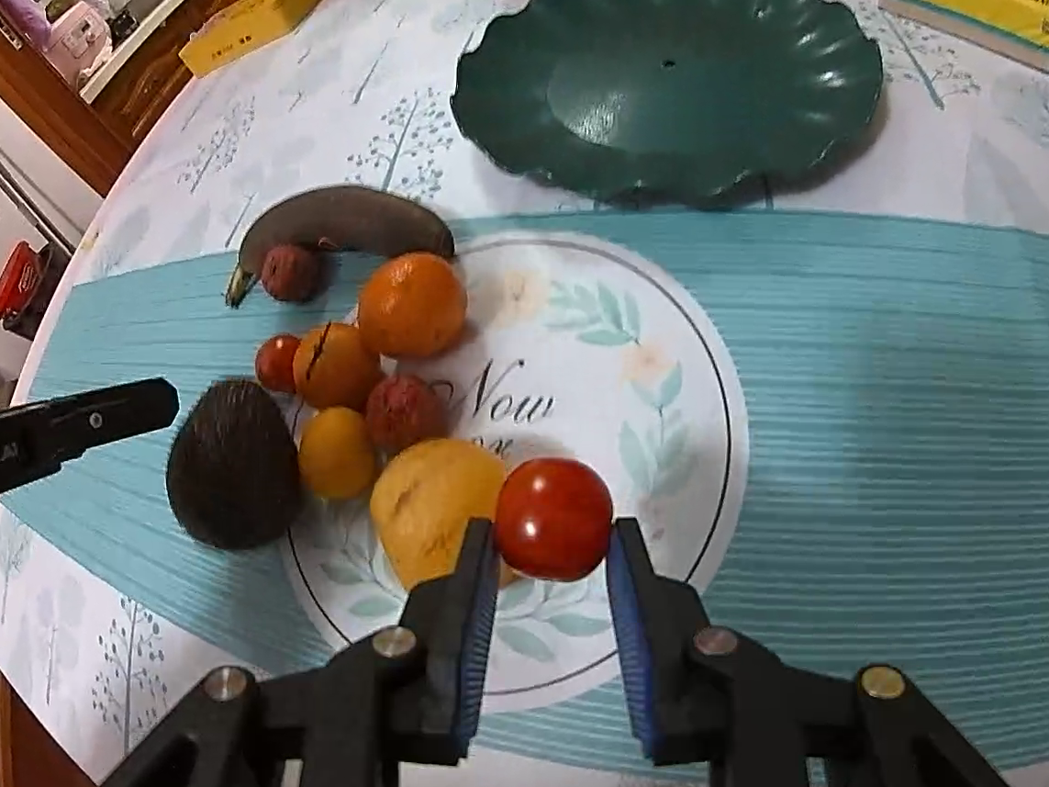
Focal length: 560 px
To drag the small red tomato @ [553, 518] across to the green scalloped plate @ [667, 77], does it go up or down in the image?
up
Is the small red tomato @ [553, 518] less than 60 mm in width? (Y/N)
Y
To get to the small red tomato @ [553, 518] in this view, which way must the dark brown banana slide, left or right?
right
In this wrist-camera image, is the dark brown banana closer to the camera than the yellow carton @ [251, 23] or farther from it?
closer
